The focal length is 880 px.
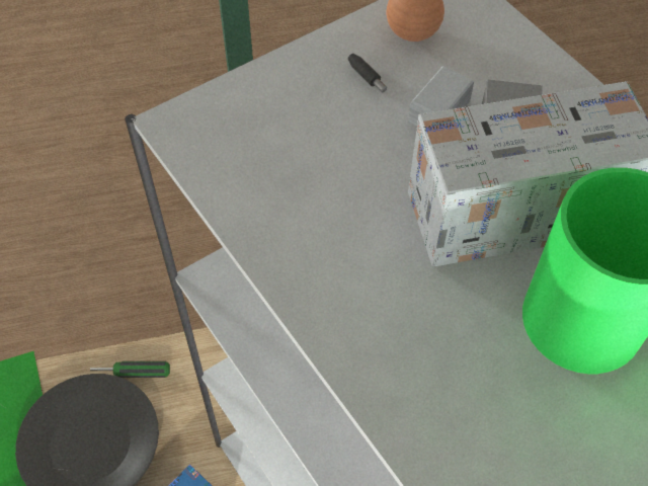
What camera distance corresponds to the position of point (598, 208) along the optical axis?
19.37 inches

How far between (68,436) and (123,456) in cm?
8.0

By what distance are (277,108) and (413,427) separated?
0.25 metres

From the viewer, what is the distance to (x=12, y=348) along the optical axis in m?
2.12

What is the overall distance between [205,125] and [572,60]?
27.6 centimetres

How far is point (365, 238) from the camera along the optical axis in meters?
0.56

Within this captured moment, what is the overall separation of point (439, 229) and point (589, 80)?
209 millimetres

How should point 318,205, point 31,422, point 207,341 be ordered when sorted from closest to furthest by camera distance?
point 318,205 < point 31,422 < point 207,341

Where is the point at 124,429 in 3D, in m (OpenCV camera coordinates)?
(-0.264, 0.247, 1.160)

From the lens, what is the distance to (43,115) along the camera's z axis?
252.7cm

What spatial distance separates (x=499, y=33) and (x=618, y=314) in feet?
0.95

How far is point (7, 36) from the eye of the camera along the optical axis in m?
2.70

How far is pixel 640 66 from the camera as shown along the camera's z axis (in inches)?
104.05

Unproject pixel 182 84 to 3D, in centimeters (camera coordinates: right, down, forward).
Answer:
(-41.8, -46.9, 259.6)

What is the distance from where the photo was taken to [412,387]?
1.664 feet

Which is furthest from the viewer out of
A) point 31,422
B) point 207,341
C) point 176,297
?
point 207,341

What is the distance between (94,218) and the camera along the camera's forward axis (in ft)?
7.64

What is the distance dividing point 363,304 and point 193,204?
13.4cm

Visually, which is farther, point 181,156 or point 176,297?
point 176,297

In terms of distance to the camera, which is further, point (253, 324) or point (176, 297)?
point (176, 297)

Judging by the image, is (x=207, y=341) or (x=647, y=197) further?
(x=207, y=341)

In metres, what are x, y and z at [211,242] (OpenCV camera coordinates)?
(-0.295, -0.001, 2.289)

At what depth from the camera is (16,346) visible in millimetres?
2122
